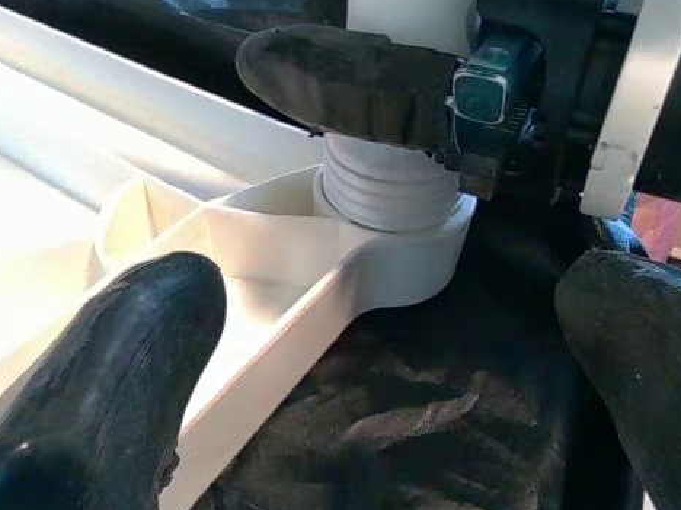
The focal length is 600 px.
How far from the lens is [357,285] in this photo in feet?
0.650

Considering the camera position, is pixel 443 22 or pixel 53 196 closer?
pixel 443 22

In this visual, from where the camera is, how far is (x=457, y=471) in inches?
6.61

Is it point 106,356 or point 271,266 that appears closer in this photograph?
point 106,356

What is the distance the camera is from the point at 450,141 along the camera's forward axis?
136 mm

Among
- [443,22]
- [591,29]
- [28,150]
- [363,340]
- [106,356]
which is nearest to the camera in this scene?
[106,356]

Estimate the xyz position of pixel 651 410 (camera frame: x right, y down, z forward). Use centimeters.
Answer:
(4.0, 2.0, 7.6)

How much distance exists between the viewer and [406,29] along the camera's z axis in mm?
148

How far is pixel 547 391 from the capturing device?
18.5 centimetres

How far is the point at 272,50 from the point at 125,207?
9.5 cm

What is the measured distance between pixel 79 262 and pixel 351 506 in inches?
4.95

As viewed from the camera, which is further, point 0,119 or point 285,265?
point 0,119

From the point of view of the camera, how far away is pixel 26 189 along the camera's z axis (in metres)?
0.248

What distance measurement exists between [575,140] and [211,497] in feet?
0.432

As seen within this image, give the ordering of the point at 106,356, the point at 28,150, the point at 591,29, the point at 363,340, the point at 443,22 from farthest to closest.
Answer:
1. the point at 28,150
2. the point at 363,340
3. the point at 443,22
4. the point at 591,29
5. the point at 106,356

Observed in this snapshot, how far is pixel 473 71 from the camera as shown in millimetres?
122

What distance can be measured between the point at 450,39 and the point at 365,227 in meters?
0.067

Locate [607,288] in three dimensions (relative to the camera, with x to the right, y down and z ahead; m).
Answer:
(0.039, 0.005, 0.087)

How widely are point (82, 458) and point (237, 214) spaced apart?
14.5cm

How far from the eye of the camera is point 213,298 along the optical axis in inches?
3.62

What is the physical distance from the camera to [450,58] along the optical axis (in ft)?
0.448

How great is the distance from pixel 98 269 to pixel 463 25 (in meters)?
0.141

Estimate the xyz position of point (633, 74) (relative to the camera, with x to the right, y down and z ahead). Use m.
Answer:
(0.054, -0.033, 0.106)
